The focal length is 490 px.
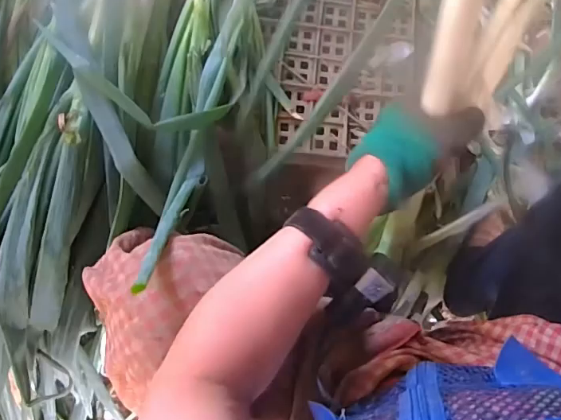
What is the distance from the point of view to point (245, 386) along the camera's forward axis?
32.3cm

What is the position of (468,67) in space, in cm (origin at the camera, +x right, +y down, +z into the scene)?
(15.7, -12.1, 38.1)

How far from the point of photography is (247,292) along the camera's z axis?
329mm

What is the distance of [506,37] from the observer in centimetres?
36.7

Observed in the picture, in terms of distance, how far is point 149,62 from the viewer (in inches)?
23.14

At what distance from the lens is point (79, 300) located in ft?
1.76

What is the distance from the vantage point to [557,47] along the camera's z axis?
879mm

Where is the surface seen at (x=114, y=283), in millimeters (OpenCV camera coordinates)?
(-143, 63, 397)

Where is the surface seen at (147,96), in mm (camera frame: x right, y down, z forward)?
(-167, -134, 577)

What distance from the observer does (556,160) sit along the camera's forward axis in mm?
913

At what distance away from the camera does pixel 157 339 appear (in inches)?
14.51

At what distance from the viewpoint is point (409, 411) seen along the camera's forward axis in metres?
0.26
